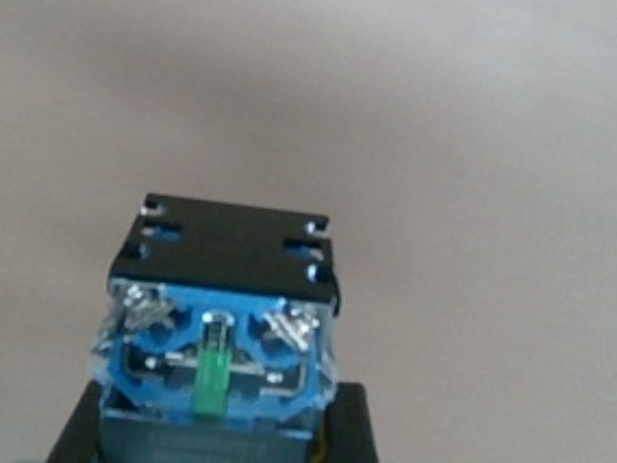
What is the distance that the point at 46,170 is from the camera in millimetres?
376

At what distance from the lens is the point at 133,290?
135 mm

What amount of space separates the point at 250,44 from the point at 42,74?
0.09 metres

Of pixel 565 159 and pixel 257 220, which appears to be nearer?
pixel 257 220

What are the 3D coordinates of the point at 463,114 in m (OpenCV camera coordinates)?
(0.066, -0.051, 0.358)

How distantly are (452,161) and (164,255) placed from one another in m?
0.24

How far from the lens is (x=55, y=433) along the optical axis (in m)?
0.41

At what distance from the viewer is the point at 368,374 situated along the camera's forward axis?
393mm

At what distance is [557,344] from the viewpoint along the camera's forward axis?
1.257ft

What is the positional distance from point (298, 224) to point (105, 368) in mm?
45

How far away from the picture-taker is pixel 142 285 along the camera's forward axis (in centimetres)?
13.4

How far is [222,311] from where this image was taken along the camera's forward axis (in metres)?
0.14

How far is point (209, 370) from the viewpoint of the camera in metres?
0.14

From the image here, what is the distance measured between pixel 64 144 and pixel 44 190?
2.3 centimetres

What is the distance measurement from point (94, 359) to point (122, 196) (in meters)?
0.25

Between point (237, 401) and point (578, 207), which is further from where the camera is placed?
point (578, 207)

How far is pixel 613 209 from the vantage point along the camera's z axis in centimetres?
36.5

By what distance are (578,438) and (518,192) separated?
0.383 ft

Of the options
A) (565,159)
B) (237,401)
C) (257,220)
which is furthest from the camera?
(565,159)

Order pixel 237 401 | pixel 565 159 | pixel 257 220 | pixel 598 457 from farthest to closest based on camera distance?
pixel 598 457 > pixel 565 159 > pixel 257 220 > pixel 237 401

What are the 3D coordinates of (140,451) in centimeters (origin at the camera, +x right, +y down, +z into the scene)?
(-2.7, 3.4, 13.7)

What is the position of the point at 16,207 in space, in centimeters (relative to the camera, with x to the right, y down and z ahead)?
(-13.4, -1.1, 38.2)
